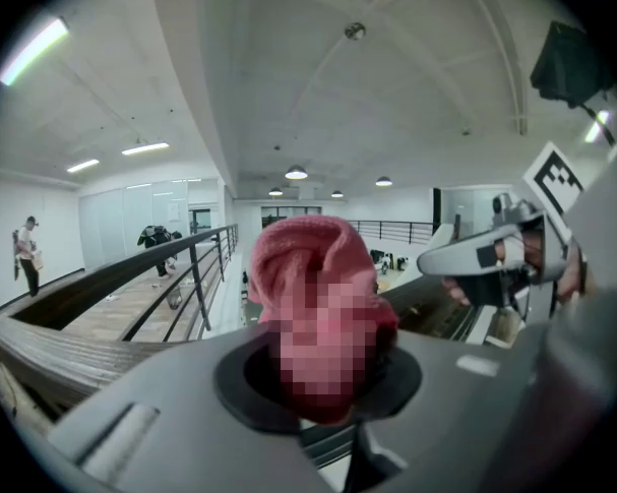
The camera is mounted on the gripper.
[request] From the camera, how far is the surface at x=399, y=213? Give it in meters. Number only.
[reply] 5.44
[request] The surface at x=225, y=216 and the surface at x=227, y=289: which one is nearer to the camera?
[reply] surface at x=227, y=289
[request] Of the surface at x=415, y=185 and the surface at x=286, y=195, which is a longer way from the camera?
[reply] surface at x=286, y=195
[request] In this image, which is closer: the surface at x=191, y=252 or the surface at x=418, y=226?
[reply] surface at x=191, y=252
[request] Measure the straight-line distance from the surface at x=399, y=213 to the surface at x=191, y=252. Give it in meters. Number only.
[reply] 6.48
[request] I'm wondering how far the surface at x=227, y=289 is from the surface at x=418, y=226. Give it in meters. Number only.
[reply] 6.02
